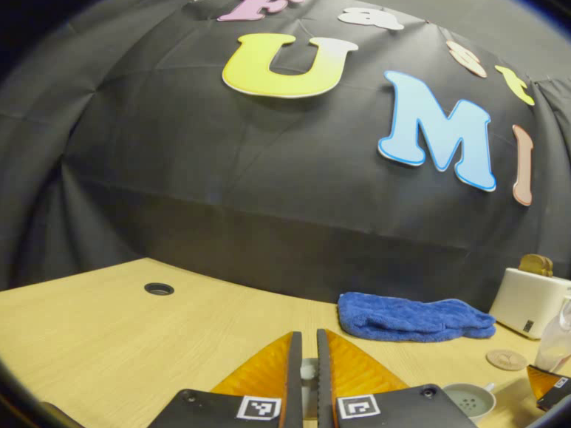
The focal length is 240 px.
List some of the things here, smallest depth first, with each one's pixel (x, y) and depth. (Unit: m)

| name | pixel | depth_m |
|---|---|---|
| blue towel | [363, 316] | 0.367 |
| yellow letter U | [247, 71] | 0.452 |
| blue letter M | [415, 105] | 0.491 |

